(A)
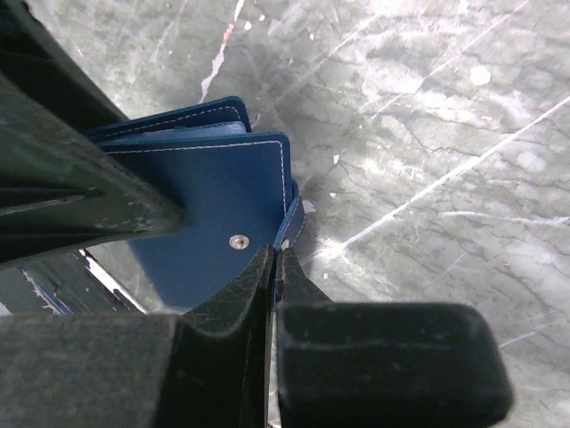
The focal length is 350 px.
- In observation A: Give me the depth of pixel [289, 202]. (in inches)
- 5.9 in.
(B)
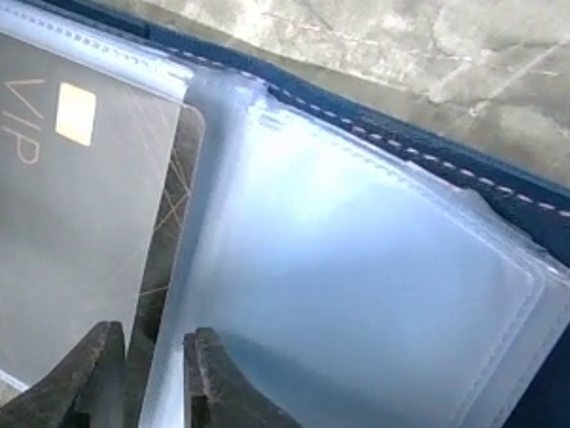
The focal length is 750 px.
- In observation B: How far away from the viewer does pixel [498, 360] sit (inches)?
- 4.8 in.
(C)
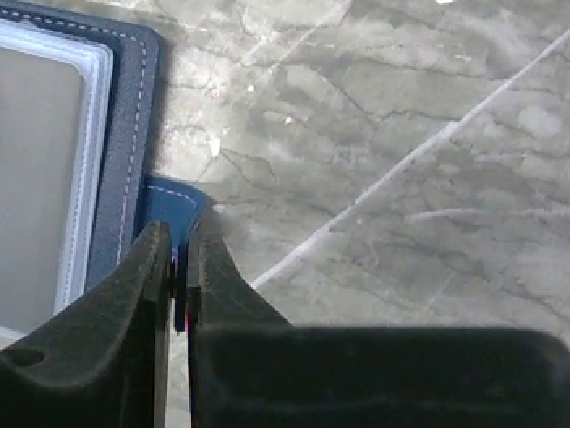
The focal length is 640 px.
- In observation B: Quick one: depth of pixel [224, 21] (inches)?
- 5.3 in.
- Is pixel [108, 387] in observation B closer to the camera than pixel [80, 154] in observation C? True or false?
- True.
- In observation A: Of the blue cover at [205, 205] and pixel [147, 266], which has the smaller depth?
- The blue cover at [205, 205].
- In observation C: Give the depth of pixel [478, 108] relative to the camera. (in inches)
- 6.3 in.
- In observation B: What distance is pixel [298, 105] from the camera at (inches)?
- 5.1 in.
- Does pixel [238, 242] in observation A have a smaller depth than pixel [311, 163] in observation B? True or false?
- False.
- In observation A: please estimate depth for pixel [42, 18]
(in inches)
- 9.3 in.
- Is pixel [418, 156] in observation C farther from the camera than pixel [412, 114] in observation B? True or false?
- True.
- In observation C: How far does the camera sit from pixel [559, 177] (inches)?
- 6.5 in.
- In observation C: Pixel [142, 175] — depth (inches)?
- 6.7 in.
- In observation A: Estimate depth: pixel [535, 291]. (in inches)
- 5.7 in.
